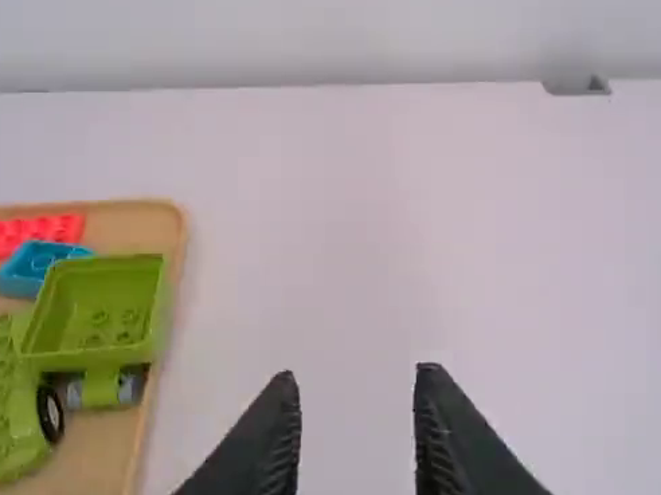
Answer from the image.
how far r the fingers from the red block 36.2 cm
